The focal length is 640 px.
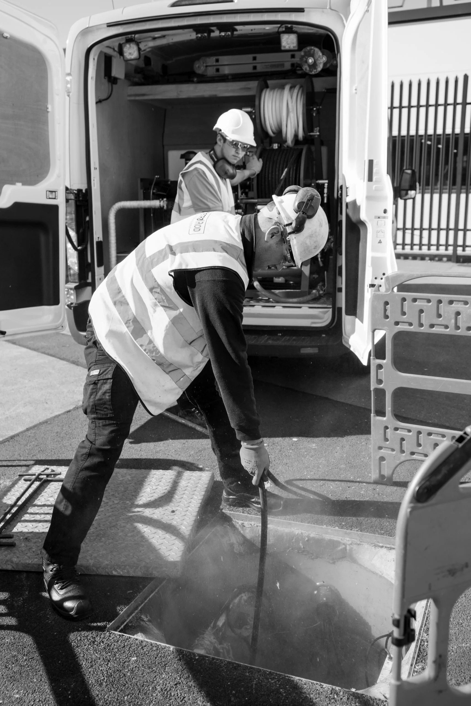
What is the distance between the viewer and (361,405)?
16.3ft

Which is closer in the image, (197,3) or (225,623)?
(225,623)

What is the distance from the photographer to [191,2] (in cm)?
440

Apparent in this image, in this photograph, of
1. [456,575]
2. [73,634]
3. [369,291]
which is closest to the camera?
[456,575]

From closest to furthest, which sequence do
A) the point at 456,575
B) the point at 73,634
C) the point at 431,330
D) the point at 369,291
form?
the point at 456,575 → the point at 73,634 → the point at 431,330 → the point at 369,291

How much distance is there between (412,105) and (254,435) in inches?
419

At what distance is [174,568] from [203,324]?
1.15 meters

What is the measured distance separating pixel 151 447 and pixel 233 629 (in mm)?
1661

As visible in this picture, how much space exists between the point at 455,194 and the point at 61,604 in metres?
11.4

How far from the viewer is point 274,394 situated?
17.3ft

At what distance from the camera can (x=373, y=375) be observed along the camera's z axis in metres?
3.13

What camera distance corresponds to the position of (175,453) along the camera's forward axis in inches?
164

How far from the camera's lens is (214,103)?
7398mm

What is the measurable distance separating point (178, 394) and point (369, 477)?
1570mm

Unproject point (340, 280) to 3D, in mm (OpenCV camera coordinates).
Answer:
(762, -530, 4633)

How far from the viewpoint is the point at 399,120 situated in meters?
10.1

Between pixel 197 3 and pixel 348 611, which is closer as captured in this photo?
pixel 348 611

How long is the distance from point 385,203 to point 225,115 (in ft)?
5.67

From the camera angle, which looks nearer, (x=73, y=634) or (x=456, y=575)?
(x=456, y=575)

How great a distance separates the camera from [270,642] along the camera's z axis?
2756mm

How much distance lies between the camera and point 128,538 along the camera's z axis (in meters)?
3.03

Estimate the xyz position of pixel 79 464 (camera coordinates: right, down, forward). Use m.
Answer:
(-0.66, 0.47, 2.67)

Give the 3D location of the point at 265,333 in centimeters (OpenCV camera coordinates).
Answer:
(23, -15, 486)
